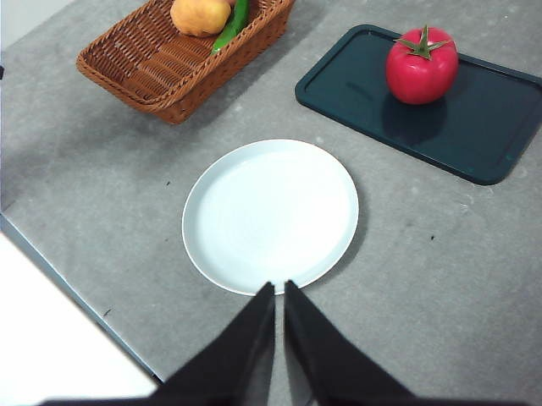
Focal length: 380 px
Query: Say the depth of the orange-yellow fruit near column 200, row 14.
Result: approximately 52.1 centimetres
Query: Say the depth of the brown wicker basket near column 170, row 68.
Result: approximately 56.6 centimetres
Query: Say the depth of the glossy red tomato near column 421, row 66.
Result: approximately 39.7 centimetres
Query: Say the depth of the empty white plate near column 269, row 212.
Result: approximately 40.9 centimetres
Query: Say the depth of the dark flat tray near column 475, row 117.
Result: approximately 42.2 centimetres
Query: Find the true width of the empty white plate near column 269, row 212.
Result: approximately 18.6 centimetres
